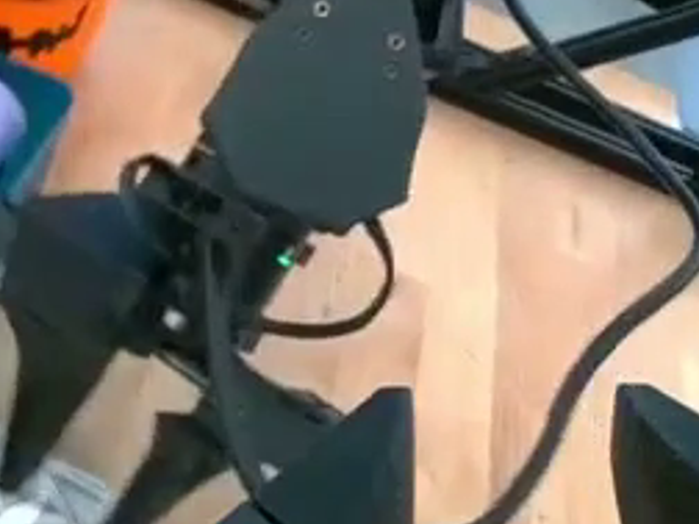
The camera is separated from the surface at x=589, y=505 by 19.2 in.
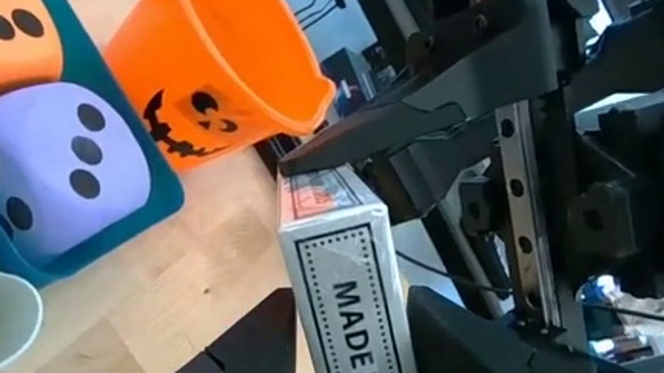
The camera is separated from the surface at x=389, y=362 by 3.5 in.
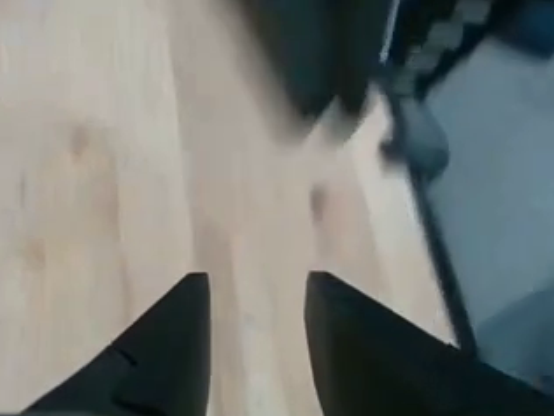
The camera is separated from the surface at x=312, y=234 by 16.1 in.
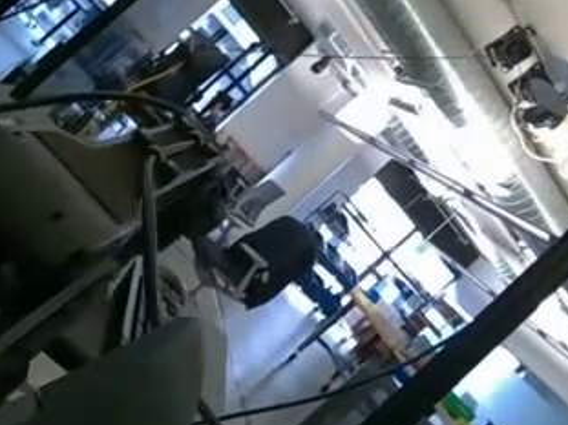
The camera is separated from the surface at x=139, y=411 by 3.3 in.
